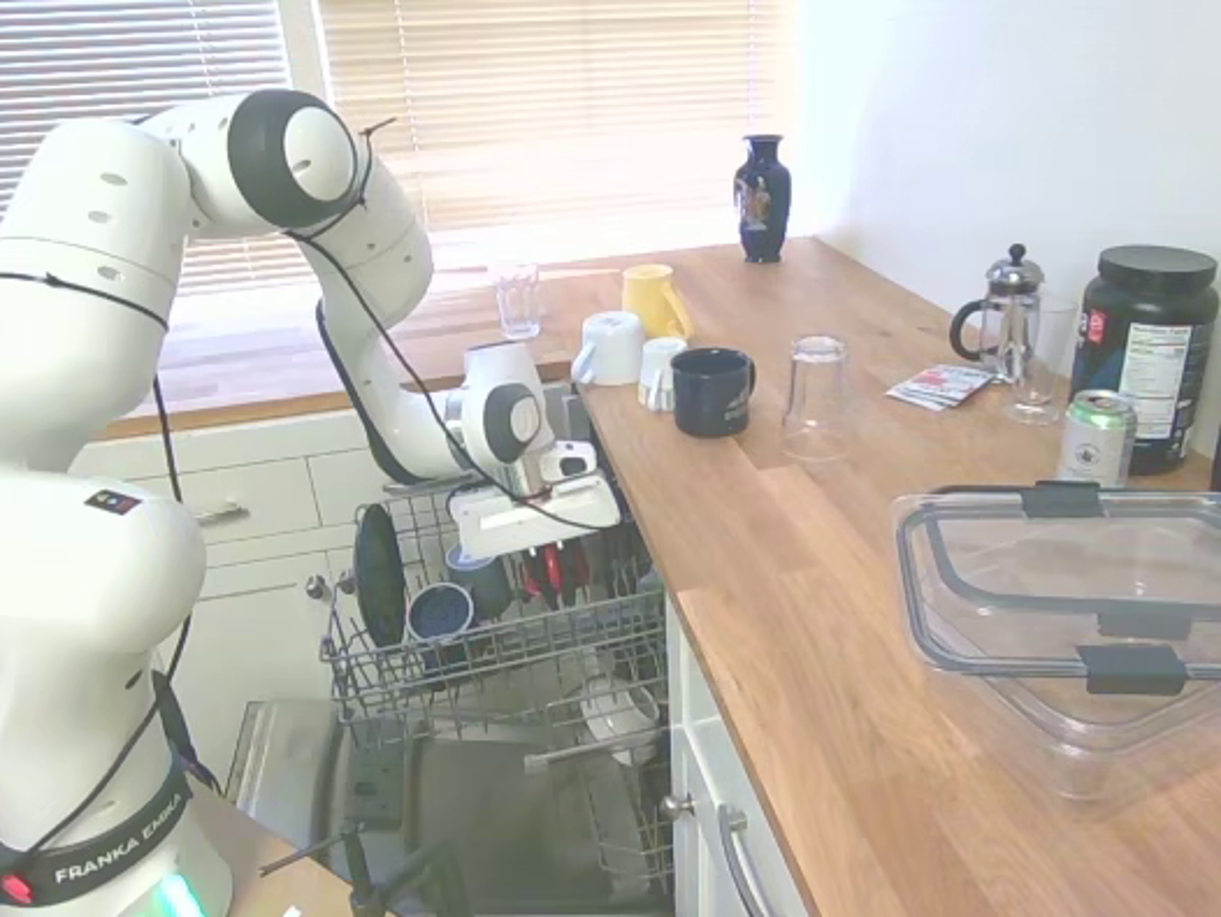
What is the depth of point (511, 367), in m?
1.037
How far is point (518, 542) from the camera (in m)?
1.113
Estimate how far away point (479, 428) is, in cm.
96.4
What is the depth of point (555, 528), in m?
1.112
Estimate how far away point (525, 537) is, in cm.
111.2
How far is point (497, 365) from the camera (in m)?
1.024
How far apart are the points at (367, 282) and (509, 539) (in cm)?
41.6
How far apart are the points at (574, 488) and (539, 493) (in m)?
0.044
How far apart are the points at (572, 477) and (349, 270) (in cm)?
39.4
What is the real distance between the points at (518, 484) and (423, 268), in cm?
33.7
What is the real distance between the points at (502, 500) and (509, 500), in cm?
0.8
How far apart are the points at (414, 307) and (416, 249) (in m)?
0.059
